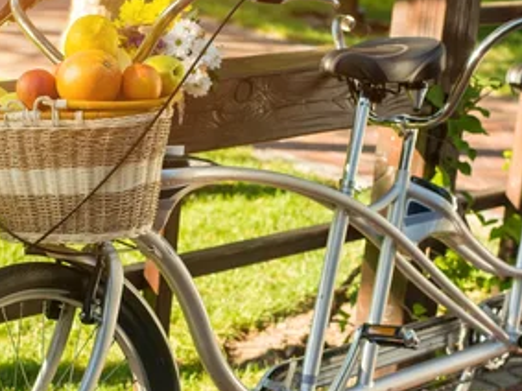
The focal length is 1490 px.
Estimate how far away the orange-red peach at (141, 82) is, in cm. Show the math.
Opposite edges: (121, 82), (162, 82)
Real span: about 8.2 cm
Apparent span = 162 - 121 = 41 px
Depth = focal length * real span / apparent span = 1490 * 8.2 / 41 = 298.0 cm
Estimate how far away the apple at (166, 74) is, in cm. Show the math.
Opposite edges: (152, 55), (172, 93)
Real span: about 9.1 cm
Apparent span = sqrt((172 - 152)^2 + (93 - 55)^2) = 43 px
Depth = focal length * real span / apparent span = 1490 * 9.1 / 43 = 315.3 cm
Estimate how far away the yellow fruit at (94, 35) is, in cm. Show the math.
Opposite edges: (64, 37), (119, 36)
Real span: about 11.2 cm
Apparent span = sqrt((119 - 64)^2 + (37 - 36)^2) = 55 px
Depth = focal length * real span / apparent span = 1490 * 11.2 / 55 = 303.4 cm
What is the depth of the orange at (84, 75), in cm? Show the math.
Opposite edges: (54, 75), (122, 75)
Real span: about 13.3 cm
Apparent span = 122 - 54 = 68 px
Depth = focal length * real span / apparent span = 1490 * 13.3 / 68 = 291.4 cm
